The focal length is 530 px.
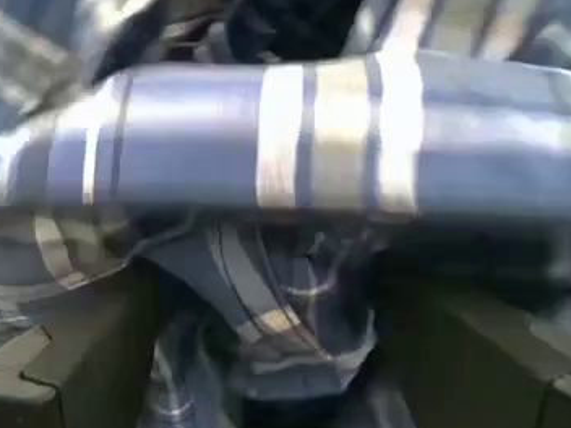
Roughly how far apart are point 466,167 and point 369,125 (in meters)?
0.013

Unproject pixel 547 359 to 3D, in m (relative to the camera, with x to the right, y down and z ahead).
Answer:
(0.032, 0.018, 0.070)

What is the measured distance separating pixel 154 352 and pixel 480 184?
0.201 ft

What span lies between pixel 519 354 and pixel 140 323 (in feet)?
0.184

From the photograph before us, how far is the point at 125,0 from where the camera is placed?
0.254ft

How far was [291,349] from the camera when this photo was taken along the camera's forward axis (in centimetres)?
9.3

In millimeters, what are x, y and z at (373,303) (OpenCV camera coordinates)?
(17, 17, 106)

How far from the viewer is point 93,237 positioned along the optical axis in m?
0.079

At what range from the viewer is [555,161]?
0.239 feet

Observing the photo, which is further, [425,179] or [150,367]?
[150,367]

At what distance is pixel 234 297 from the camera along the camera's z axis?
0.281 ft

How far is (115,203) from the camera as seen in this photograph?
6.9 centimetres

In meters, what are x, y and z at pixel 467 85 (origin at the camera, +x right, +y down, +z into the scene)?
(0.024, -0.017, 0.074)

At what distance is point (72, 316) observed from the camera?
0.239ft

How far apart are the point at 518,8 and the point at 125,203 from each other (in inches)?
2.73

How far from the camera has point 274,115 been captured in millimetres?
70

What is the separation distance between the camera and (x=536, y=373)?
2.61 inches

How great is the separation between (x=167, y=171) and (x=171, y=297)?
0.032m

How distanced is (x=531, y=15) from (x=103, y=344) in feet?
0.274
